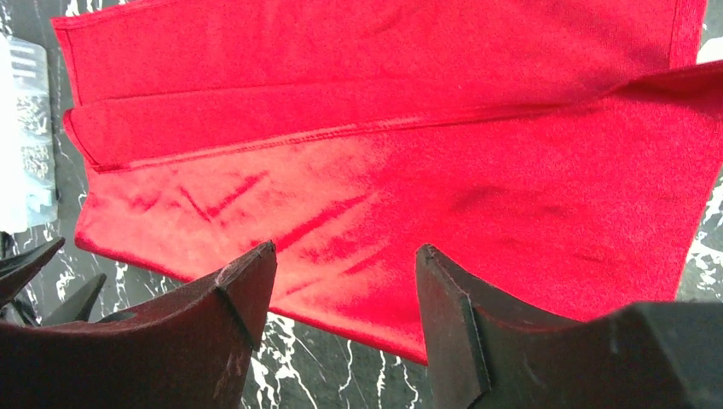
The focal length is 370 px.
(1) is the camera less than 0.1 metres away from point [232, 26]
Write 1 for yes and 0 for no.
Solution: 0
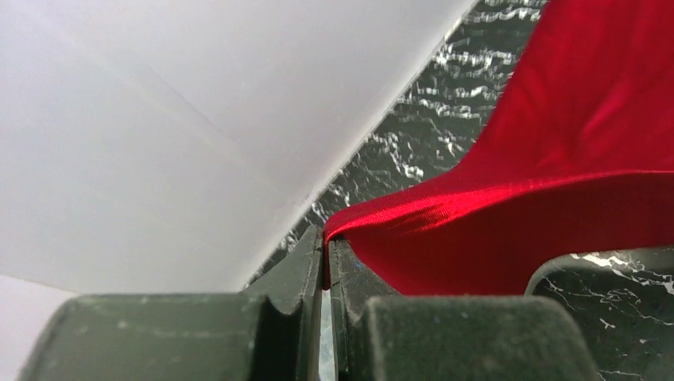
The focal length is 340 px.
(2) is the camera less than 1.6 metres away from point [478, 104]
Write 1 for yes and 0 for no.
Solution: 1
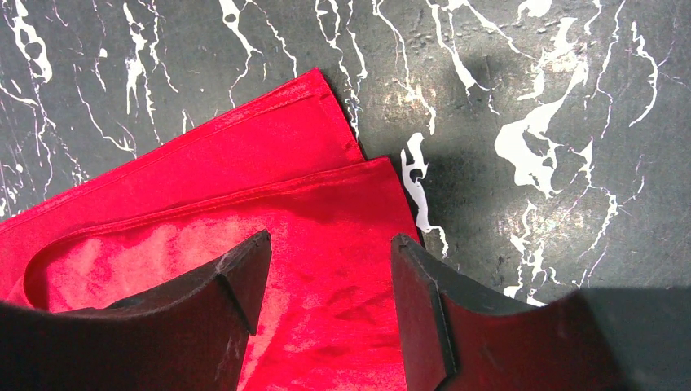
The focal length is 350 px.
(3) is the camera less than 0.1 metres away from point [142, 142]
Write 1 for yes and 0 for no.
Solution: 0
